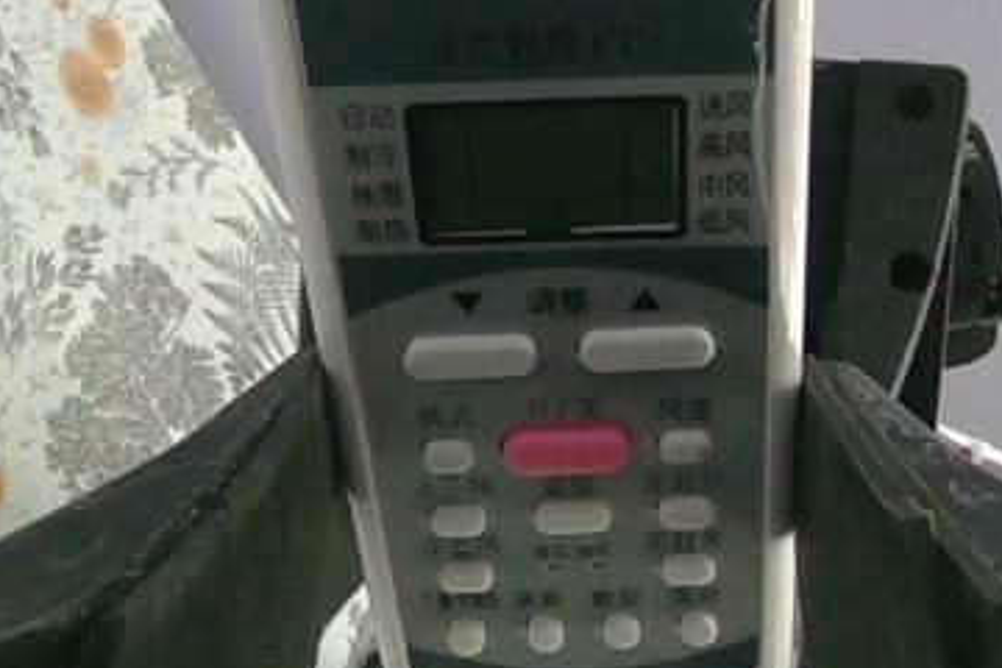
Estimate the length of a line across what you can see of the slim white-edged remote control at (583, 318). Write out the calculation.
Real span: about 5.2 cm
Opposite edges: (315, 318), (800, 318)
Span in the image = 800 - 315 = 485 px
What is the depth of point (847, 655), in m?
0.115
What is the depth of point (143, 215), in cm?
65.7
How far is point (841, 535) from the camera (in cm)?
11.8
